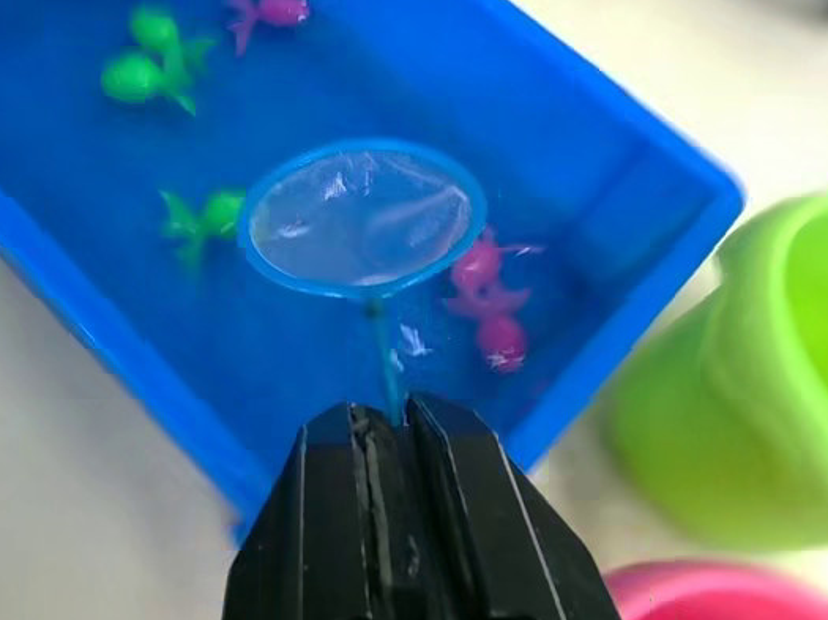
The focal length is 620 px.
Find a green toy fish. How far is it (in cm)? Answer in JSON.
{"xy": [134, 78], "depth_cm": 23.2}
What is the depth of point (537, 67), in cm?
22.7
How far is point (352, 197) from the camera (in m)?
0.195
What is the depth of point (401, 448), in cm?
7.6
